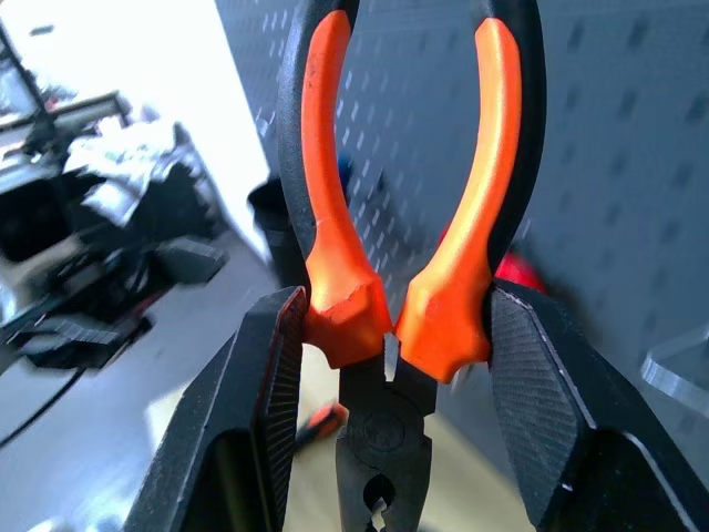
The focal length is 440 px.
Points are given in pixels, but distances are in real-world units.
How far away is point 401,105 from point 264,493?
29.5 cm

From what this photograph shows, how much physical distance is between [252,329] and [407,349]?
0.033 meters

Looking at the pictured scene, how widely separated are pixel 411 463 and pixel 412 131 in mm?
264

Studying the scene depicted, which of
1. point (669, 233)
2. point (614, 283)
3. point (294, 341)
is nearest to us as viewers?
point (294, 341)

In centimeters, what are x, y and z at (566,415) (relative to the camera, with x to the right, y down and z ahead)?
(3.1, 2.2, 6.3)

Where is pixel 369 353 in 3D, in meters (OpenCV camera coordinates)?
(0.004, 0.019, 0.096)

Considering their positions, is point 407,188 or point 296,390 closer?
point 296,390

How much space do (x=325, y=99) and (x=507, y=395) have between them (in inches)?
2.85

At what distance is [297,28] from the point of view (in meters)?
0.094

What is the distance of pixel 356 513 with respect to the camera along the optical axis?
99 millimetres

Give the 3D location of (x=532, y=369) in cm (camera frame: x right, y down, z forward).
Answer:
(3.1, 1.8, 7.3)

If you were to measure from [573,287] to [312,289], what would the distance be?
8.55 inches

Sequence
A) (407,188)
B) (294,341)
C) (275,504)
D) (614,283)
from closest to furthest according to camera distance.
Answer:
(275,504), (294,341), (614,283), (407,188)

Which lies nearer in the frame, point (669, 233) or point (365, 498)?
point (365, 498)

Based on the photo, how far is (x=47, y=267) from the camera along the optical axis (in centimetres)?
22.7

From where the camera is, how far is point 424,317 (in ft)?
0.291

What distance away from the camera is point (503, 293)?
0.284ft

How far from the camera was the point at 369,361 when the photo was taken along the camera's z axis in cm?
9.8

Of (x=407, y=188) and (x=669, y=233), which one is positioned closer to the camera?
(x=669, y=233)

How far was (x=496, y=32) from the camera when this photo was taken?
88mm

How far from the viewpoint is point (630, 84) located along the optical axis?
17.9 centimetres

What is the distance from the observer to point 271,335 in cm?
7.5
